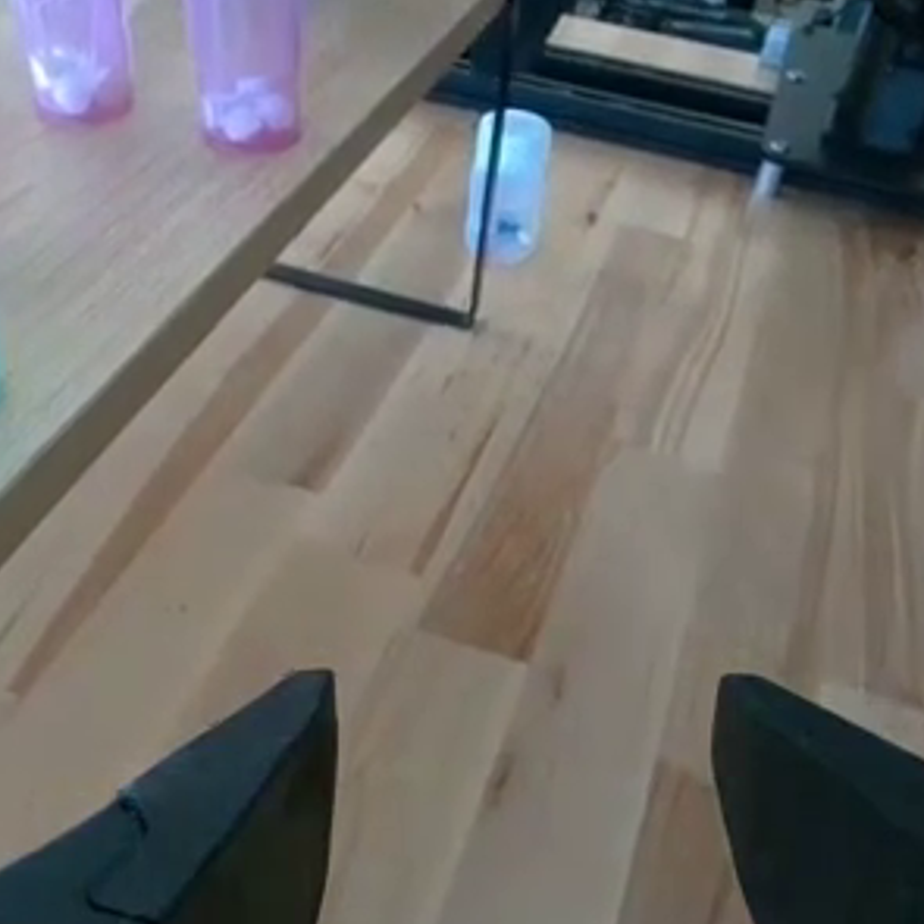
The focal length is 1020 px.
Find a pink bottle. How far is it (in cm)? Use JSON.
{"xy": [64, 51], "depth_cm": 22.4}
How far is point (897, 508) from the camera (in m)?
0.379
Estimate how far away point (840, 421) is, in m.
0.412
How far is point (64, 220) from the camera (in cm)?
20.4
